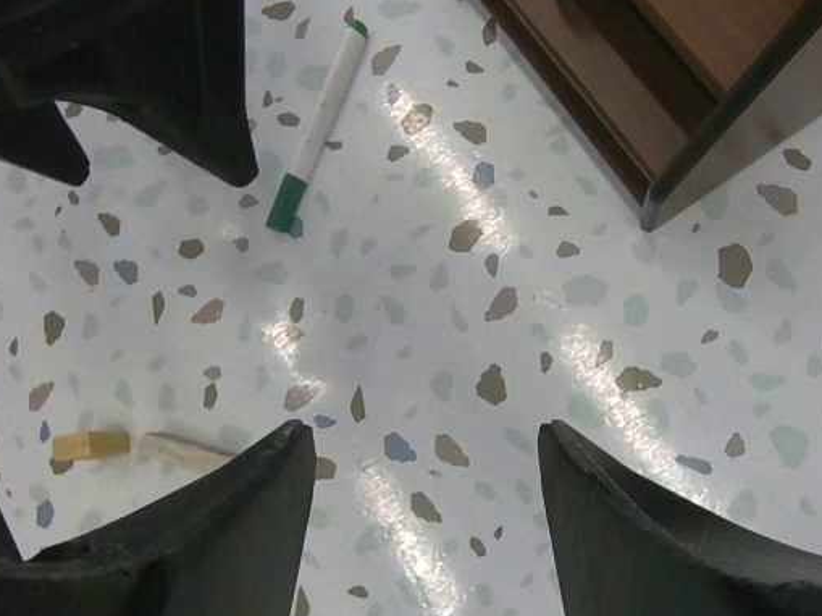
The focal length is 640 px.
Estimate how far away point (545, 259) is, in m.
0.32
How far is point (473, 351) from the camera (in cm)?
31.8
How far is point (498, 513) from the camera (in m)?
0.31
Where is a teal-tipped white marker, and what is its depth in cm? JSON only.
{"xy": [349, 54], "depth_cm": 35.0}
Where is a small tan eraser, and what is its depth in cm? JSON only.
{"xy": [91, 445], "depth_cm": 32.1}
